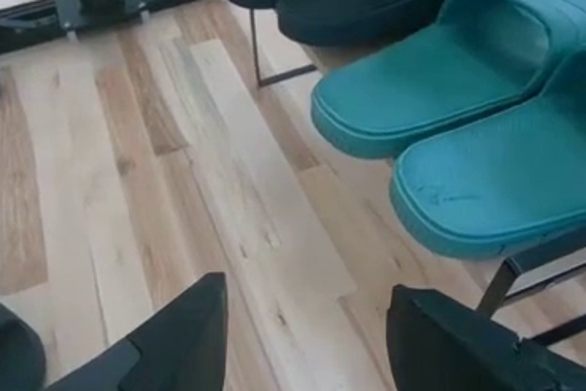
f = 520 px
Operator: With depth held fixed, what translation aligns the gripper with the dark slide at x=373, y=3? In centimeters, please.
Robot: 8.3 to the right, then 5.9 up
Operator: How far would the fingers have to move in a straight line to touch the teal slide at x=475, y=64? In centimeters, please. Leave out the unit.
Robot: 31.7
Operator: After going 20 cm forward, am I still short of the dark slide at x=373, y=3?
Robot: yep
